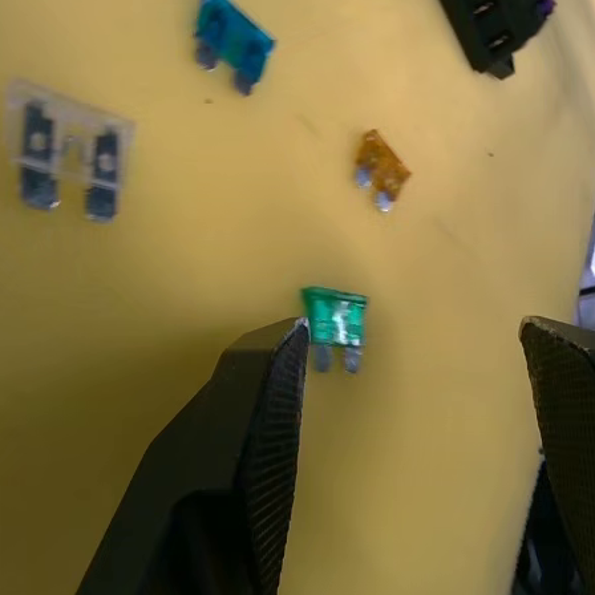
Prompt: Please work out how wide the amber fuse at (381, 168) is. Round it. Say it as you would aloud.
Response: Two centimetres

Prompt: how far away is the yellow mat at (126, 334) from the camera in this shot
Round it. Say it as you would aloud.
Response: Nine centimetres

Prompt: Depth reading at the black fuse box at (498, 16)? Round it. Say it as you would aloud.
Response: Twenty-two centimetres

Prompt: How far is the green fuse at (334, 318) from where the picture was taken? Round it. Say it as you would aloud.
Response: Twelve centimetres

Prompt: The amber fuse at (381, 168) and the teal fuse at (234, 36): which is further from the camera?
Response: The amber fuse

